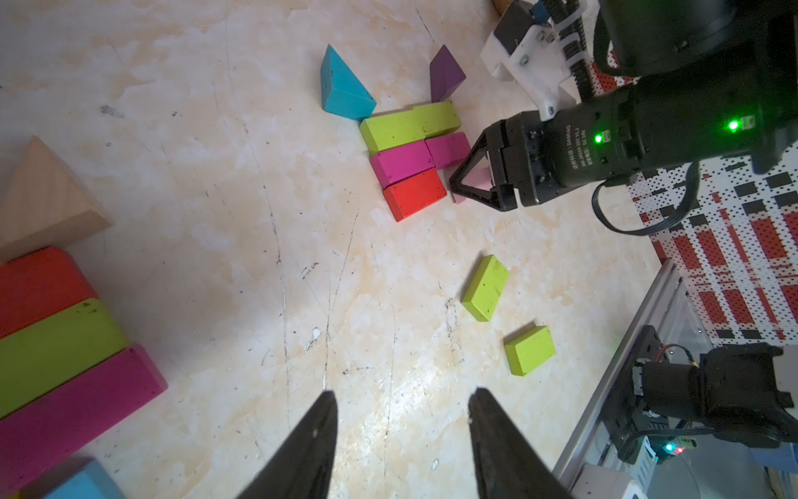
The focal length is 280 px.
Distance from the fingertips to the teal wooden wedge located at [345, 86]: 226 mm.
The gap from the gripper tips to the purple wooden wedge located at [446, 74] is around 310 mm.
